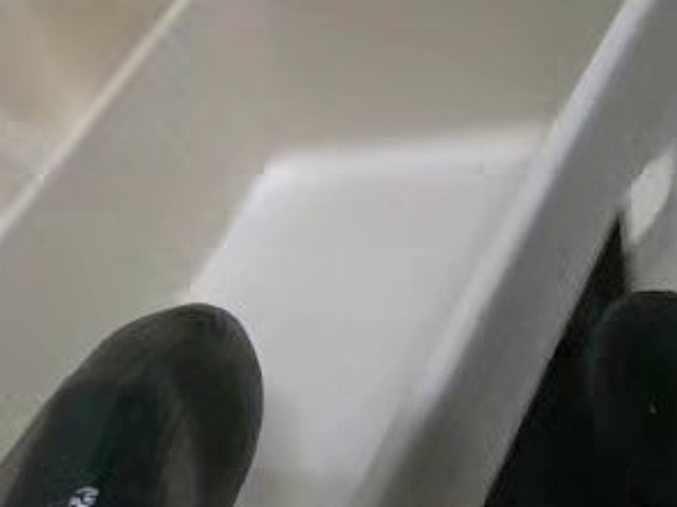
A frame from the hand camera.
Need depth of the point at (x=306, y=193) from the camera.
(a) 15.5 cm
(b) 32.3 cm
(c) 10.7 cm
(d) 22.4 cm
(a)
how much farther is the point at (x=343, y=203) compared to the point at (x=166, y=388)
(a) 7.6 cm
(b) 1.7 cm
(c) 16.0 cm
(d) 3.6 cm
(a)
Which is closer to the camera if you compare the point at (x=372, y=223) and the point at (x=92, y=476)?
(a) the point at (x=372, y=223)
(b) the point at (x=92, y=476)
(b)
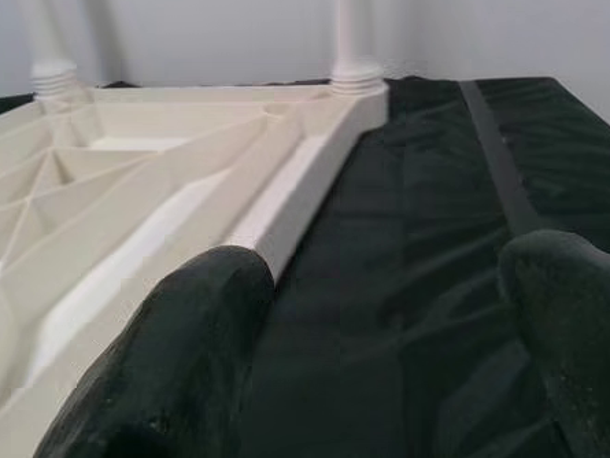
Need depth of the point at (x=518, y=144) from the camera.
(a) 67.0 cm
(b) 182.8 cm
(c) 40.6 cm
(d) 110.7 cm
(c)
how much farther is the point at (x=458, y=98) compared to the point at (x=328, y=449)
(a) 16.4 cm
(b) 4.1 cm
(c) 32.8 cm
(d) 8.2 cm
(c)
Which is closer to the camera if you compare the point at (x=300, y=232) and the point at (x=56, y=47)?
(a) the point at (x=56, y=47)
(b) the point at (x=300, y=232)
(b)
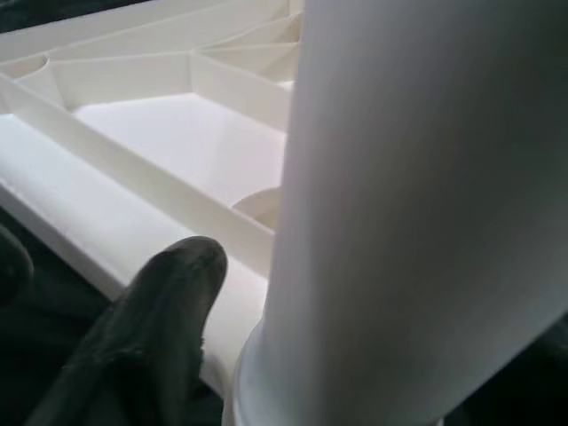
Need depth of the point at (x=500, y=86) from the camera.
(a) 2.2 cm
(b) 17.6 cm
(c) 8.8 cm
(d) 4.4 cm
(d)
Which is closer to the camera if you compare the point at (x=425, y=79) and the point at (x=45, y=146)?
(a) the point at (x=425, y=79)
(b) the point at (x=45, y=146)
(a)
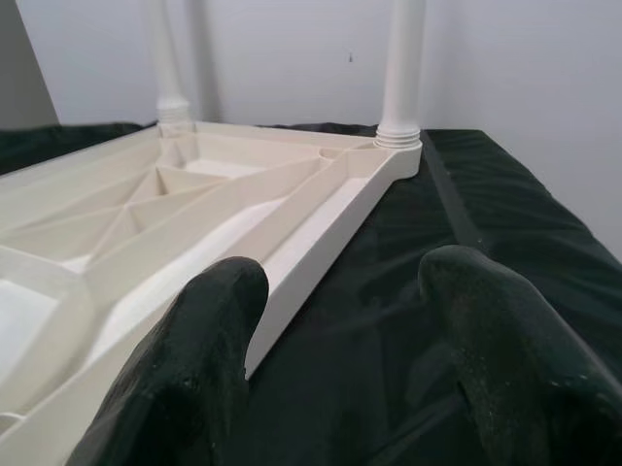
Need depth of the point at (x=506, y=169) from the camera.
(a) 67.5 cm
(b) 43.4 cm
(b)
Which is closer to the camera if you compare the point at (x=377, y=272) and the point at (x=447, y=317)?
(a) the point at (x=377, y=272)
(b) the point at (x=447, y=317)
(b)
